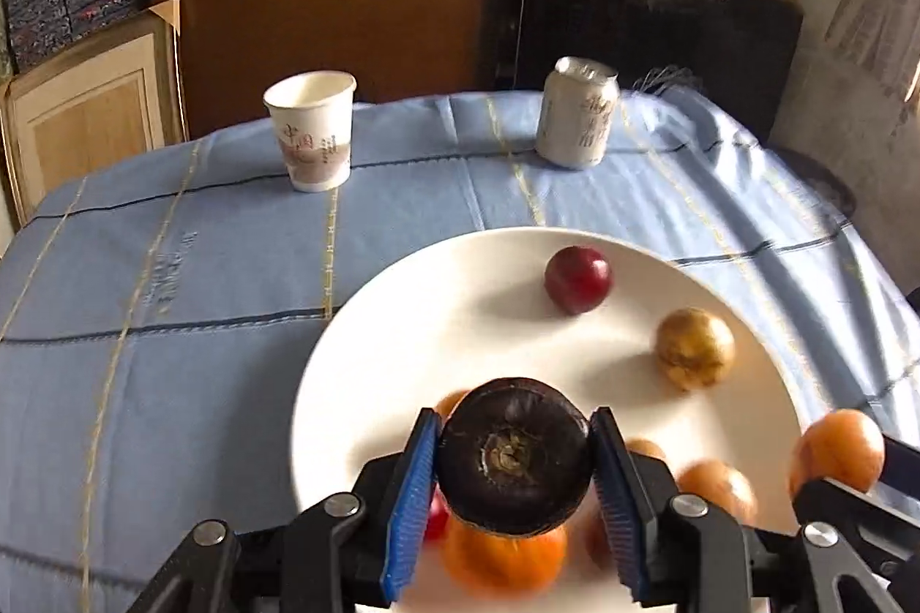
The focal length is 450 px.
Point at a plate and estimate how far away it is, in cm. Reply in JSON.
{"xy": [461, 314], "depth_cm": 25.5}
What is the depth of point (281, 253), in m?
0.286
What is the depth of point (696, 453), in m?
0.221
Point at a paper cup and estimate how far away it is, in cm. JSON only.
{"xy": [310, 107], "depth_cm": 27.5}
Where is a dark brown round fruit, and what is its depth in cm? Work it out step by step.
Position in the image: (514, 469)
Endpoints: (441, 432), (589, 481)
Apparent size = √((589 − 441)² + (481 − 432)²) = 156 px
Actual size ≈ 4.0 cm
Depth = focal length × actual size / apparent size = 450 × 4.0 / 156 = 11.5 cm
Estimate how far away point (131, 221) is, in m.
0.287
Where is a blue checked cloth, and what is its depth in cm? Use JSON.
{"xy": [152, 318], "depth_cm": 23.2}
